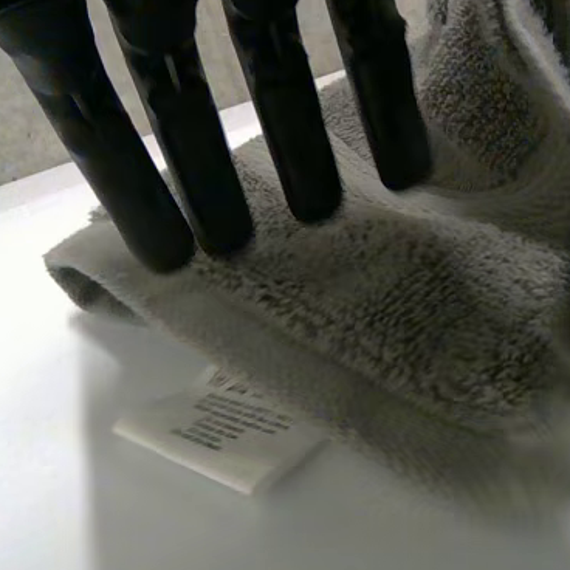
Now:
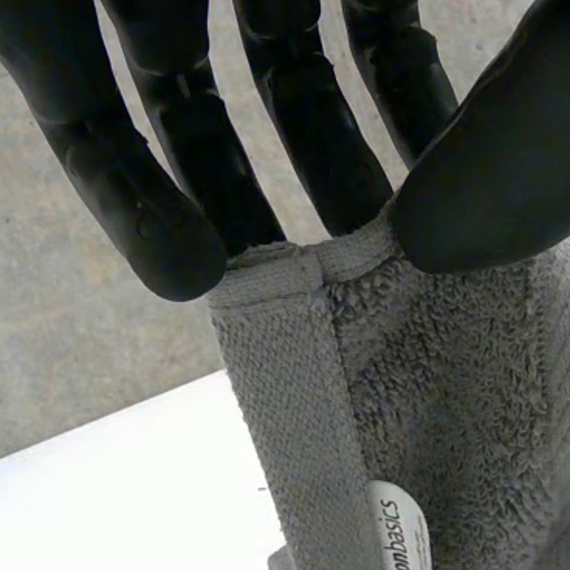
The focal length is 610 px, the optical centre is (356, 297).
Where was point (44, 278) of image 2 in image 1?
out of view
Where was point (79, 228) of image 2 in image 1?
out of view
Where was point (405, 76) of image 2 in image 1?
moved
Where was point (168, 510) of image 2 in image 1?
out of view
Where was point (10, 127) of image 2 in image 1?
out of view
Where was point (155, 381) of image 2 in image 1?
out of view
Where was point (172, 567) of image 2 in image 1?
out of view
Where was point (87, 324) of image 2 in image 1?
out of view
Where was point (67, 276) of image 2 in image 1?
out of view
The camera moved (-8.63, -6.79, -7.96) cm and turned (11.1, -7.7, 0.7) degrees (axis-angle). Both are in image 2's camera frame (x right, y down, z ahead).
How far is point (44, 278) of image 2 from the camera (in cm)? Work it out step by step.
In image 1: out of view, so can't triangulate
Depth ≈ 60.1 cm
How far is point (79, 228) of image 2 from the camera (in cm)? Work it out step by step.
In image 1: out of view, so can't triangulate
Depth ≈ 60.3 cm
